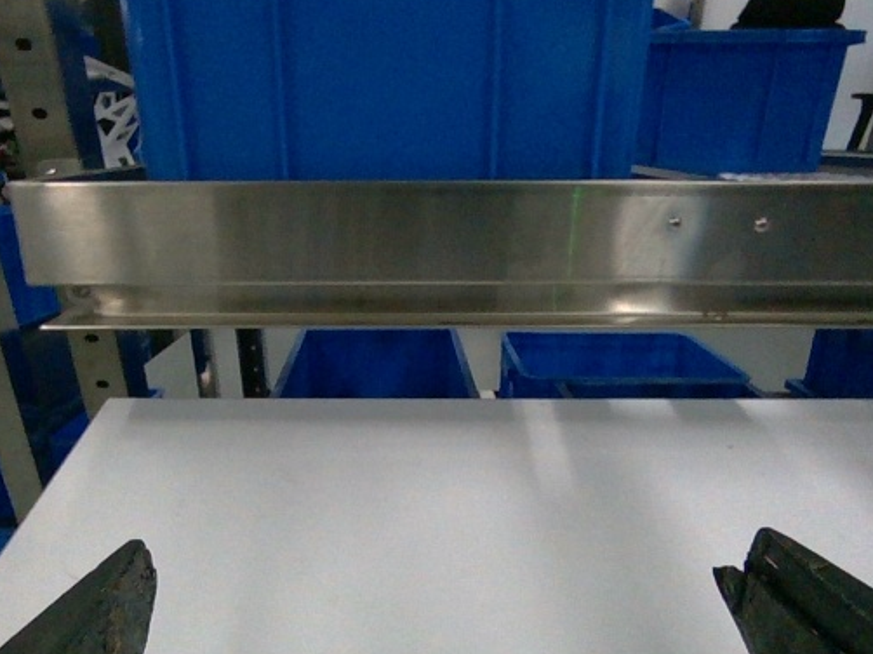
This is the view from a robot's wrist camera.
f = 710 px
Input: Distance from the jaw tips to the large deep blue bin along the approach axis, in meters? Answer in JSON.
Output: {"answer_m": 0.411}
Input: So if I just push forward from here, do I pass within 0.01 m of the large deep blue bin? Answer in JSON.
Output: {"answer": false}
Input: Need to know: does aligning with the long steel rail require a leftward move of the jaws? Answer in JSON.
Output: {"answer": false}
Input: What's the remaining forward stroke to the long steel rail, in meters? Answer in JSON.
Output: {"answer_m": 0.381}
